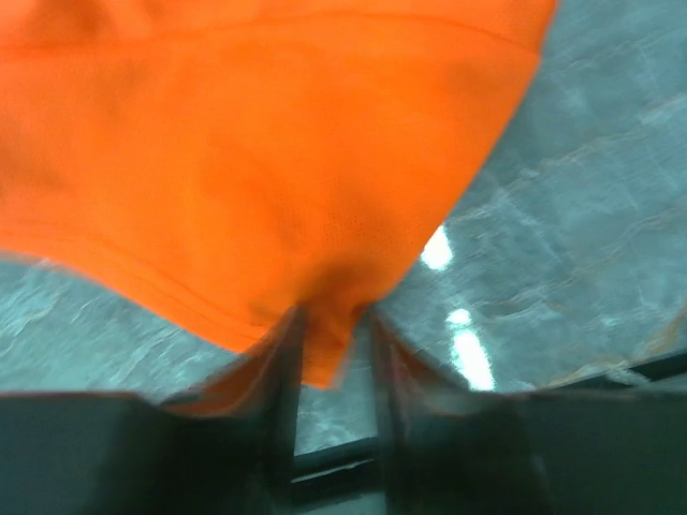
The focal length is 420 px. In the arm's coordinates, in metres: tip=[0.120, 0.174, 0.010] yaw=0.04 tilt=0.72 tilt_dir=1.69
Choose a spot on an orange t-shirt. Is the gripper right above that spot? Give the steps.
Orange t-shirt: pixel (234, 161)
Going straight down, the gripper lands at: (336, 316)
Error right in the image ≈ -0.034 m
Error up in the image ≈ 0.054 m
Image right, in the arm's axes = (cos(yaw), sin(yaw)) = (cos(0.04), sin(0.04)) = (0.999, 0.040)
Image up, in the arm's axes = (-sin(yaw), cos(yaw)) = (-0.040, 0.999)
Move = error right × image right + error up × image up = -0.034 × (0.999, 0.040) + 0.054 × (-0.040, 0.999) = (-0.036, 0.053) m
Target = tip + move = (0.120, 0.174) + (-0.036, 0.053) = (0.084, 0.227) m
Length of the move = √((-0.036)² + 0.053²) = 0.064 m
Lined up (within 0.02 m)? 0.064 ≥ 0.02, so no
